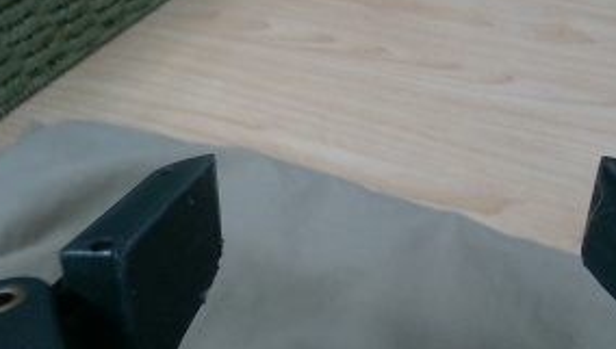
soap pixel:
soap not found
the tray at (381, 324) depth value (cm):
not in the image
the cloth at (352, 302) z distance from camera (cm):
17
